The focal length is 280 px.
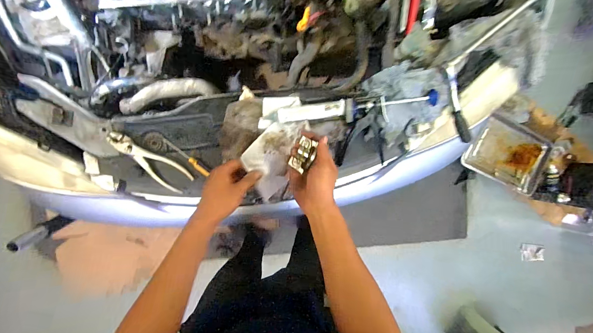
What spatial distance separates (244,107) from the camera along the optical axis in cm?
60.6

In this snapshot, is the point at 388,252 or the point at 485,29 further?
the point at 388,252

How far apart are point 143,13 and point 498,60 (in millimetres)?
877

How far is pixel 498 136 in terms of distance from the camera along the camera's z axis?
1.612 metres

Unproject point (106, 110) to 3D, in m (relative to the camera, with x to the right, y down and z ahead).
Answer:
(-0.573, -0.168, 0.824)

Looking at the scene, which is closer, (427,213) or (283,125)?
(283,125)

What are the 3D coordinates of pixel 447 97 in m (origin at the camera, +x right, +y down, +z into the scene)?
(0.352, -0.160, 0.653)

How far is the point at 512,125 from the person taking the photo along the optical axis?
1606mm

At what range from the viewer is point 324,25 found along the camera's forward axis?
86.2 centimetres

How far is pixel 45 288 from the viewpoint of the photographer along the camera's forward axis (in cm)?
143.8

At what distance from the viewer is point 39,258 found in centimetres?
141.5

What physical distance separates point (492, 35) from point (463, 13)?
13.0 cm

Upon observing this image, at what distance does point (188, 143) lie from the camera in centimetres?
62.7

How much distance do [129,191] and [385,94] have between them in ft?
2.130

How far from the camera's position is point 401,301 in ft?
6.054

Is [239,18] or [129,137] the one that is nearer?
[129,137]

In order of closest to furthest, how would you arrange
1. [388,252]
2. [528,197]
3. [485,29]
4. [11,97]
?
[11,97] < [485,29] < [528,197] < [388,252]

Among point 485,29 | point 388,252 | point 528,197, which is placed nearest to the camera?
point 485,29

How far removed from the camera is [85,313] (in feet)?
4.692

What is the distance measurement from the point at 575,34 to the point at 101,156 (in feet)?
8.019

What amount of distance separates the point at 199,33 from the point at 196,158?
1.547 ft

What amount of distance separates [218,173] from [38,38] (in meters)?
0.663

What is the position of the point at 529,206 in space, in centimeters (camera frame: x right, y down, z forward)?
(131.4, 22.6, 157.3)
